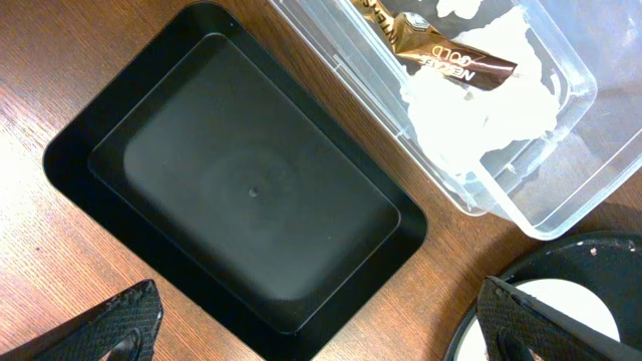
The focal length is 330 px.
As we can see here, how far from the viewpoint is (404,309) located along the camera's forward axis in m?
0.33

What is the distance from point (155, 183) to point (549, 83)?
387 mm

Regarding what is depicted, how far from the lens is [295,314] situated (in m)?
0.32

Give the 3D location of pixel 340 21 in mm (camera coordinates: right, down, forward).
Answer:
(13, -110, 222)

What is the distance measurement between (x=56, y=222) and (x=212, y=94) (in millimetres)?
176

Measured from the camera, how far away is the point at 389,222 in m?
0.32

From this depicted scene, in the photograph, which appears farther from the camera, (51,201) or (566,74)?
(566,74)

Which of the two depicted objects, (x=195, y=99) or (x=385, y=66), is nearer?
(x=385, y=66)

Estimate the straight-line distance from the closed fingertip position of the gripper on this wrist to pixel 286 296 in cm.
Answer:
23.4

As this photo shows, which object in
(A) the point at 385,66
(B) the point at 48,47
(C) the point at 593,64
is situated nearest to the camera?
(A) the point at 385,66

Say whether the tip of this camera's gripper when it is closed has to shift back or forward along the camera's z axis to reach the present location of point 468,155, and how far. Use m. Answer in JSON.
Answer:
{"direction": "forward", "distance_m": 0.123}

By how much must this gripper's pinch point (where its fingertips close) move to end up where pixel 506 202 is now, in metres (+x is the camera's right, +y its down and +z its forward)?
(0.128, -0.020, 0.128)

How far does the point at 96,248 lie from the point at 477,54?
0.37 m

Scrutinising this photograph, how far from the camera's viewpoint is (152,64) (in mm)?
260

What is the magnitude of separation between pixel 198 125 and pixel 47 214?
0.495ft

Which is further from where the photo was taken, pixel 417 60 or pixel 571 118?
pixel 571 118

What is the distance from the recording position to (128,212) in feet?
0.93

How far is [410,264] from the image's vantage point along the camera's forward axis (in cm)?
32.9

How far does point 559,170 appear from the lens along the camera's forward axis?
0.30m

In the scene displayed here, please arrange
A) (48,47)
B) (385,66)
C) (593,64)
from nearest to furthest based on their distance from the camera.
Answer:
1. (385,66)
2. (48,47)
3. (593,64)

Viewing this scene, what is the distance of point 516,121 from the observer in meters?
0.31

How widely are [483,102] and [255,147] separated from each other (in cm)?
21.6

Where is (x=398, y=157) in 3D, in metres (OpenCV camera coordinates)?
(0.074, -0.023, 0.316)

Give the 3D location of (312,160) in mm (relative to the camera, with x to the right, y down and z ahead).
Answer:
(-9, -19, 304)

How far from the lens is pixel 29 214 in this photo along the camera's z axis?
0.28 meters

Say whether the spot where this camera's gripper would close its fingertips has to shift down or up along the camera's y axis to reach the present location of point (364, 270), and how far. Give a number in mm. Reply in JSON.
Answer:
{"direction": "down", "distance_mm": 52}

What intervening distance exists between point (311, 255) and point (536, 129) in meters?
0.25
